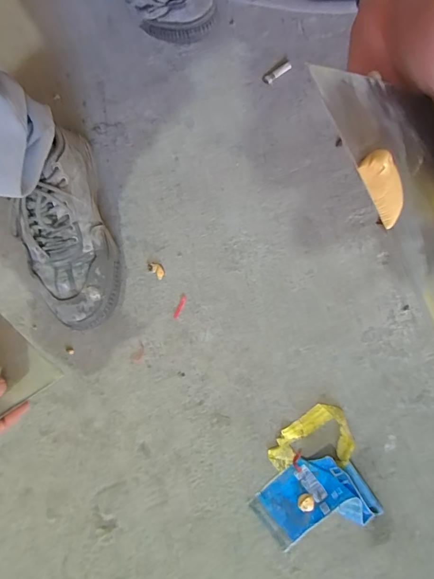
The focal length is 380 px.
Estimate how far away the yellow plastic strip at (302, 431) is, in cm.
43.3
